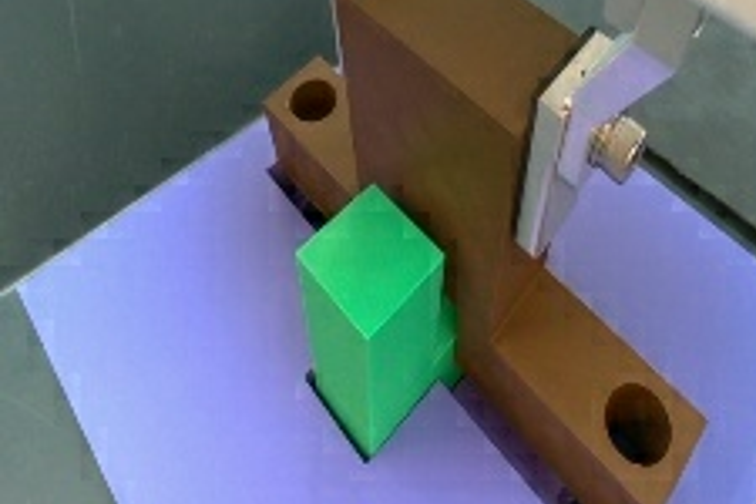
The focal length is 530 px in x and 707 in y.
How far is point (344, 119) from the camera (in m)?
0.210
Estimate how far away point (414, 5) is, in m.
0.130
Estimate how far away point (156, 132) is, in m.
0.292
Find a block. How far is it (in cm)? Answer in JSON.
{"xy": [371, 280], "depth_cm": 14.1}
